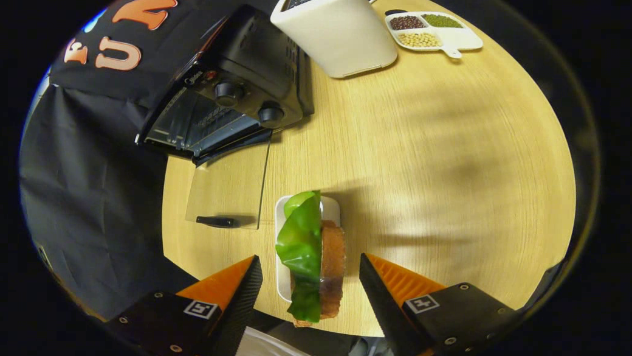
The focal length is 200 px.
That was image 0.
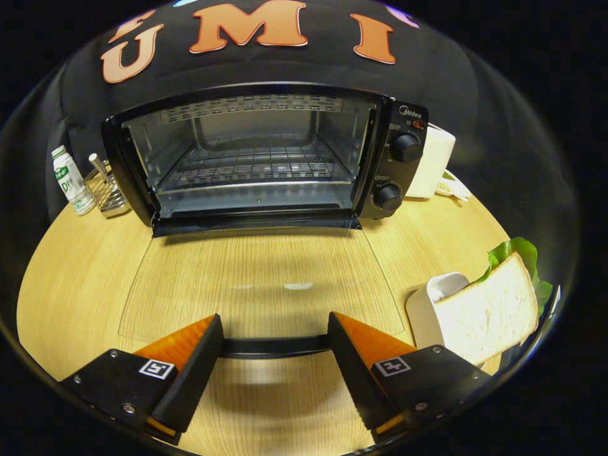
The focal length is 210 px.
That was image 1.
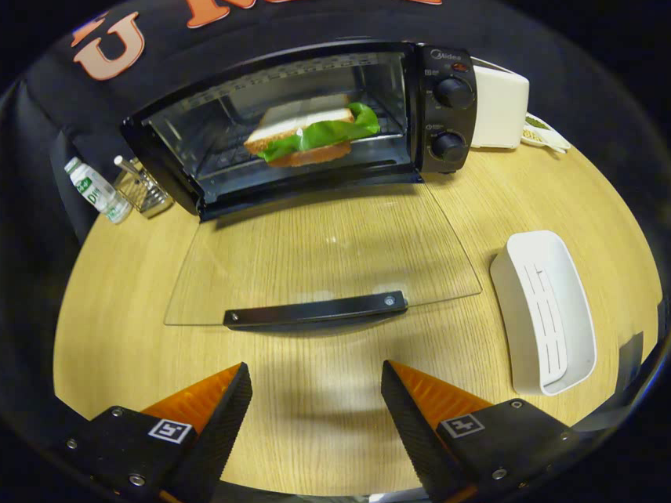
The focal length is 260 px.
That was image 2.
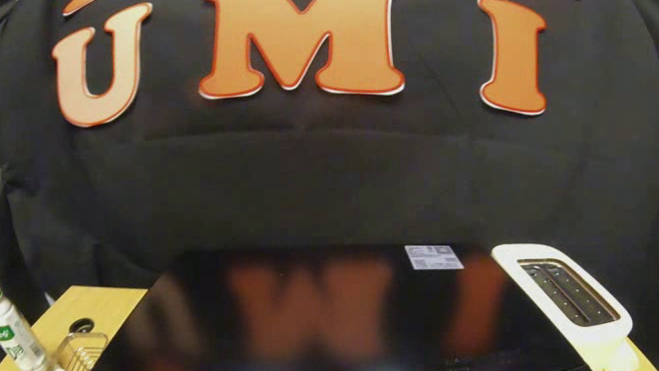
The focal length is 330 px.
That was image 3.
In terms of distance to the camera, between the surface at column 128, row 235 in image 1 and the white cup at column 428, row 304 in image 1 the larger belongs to the surface at column 128, row 235 in image 1.
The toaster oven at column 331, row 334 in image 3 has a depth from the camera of 172 millimeters.
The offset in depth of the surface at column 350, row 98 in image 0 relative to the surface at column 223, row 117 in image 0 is -96 millimeters.
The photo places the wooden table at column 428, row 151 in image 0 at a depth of 210 millimeters.
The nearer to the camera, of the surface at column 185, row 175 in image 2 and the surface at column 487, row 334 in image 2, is the surface at column 487, row 334 in image 2.
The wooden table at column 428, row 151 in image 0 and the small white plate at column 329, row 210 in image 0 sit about 142 millimeters from each other.
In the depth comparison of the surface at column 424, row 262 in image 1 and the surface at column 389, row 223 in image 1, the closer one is the surface at column 424, row 262 in image 1.
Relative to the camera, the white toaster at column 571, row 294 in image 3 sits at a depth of 255 millimeters.
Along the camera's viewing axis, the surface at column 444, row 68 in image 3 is 512 millimeters out.
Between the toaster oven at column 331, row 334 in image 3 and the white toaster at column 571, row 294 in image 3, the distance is 269 millimeters.
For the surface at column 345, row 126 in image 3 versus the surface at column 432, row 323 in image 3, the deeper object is the surface at column 345, row 126 in image 3.
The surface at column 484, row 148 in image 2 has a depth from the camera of 327 millimeters.
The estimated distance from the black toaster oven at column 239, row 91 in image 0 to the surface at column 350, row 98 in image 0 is 166 millimeters.
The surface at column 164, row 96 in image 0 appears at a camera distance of 189 millimeters.
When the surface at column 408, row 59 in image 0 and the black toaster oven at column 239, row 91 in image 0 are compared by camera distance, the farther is the surface at column 408, row 59 in image 0.
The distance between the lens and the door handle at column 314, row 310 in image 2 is 157 millimeters.
